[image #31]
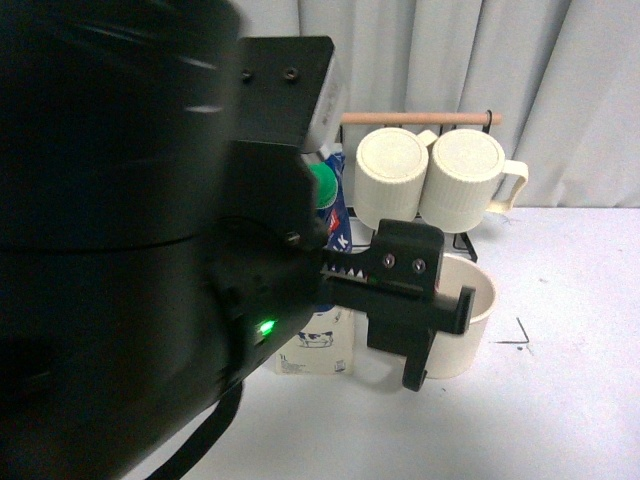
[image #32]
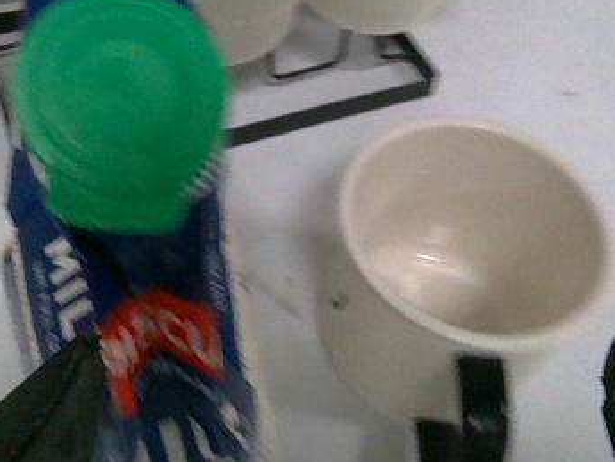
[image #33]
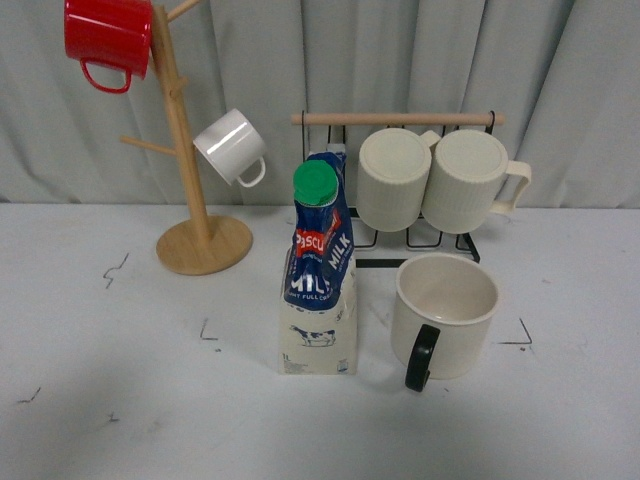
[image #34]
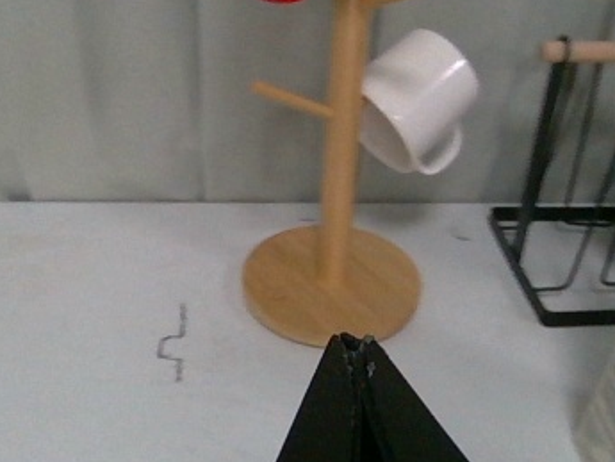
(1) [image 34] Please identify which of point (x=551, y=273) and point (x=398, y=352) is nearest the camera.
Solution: Between point (x=398, y=352) and point (x=551, y=273), the nearer to the camera turns out to be point (x=398, y=352).
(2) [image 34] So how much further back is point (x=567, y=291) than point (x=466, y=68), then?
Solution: The front-to-back separation from point (x=466, y=68) back to point (x=567, y=291) is 8 centimeters.
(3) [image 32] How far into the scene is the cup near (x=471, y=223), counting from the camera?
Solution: In camera coordinates, the cup near (x=471, y=223) has a depth of 30 centimeters.
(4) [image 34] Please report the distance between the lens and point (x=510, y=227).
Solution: Relative to the camera, point (x=510, y=227) sits at a depth of 58 centimeters.
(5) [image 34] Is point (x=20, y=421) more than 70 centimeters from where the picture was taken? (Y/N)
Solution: N
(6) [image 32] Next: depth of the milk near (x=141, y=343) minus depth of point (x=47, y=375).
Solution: The depth of the milk near (x=141, y=343) minus the depth of point (x=47, y=375) comes out to 4 centimeters.
